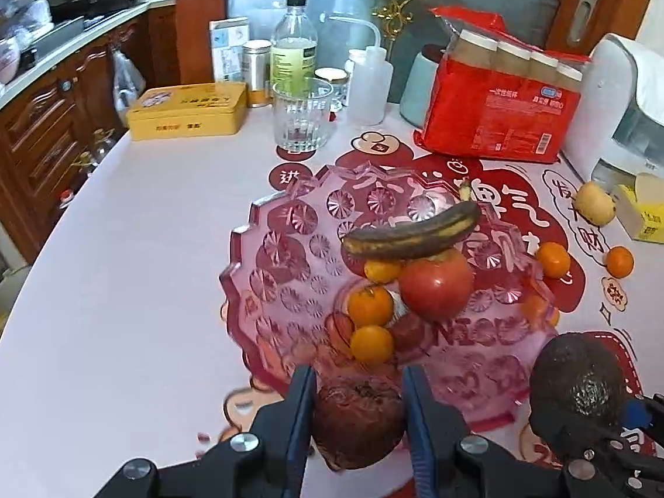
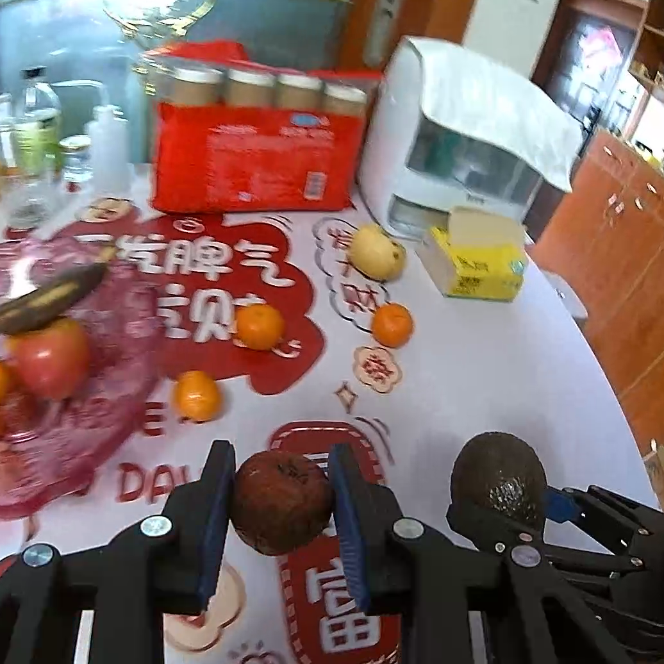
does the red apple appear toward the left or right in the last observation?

left

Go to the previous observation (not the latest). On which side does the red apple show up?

right

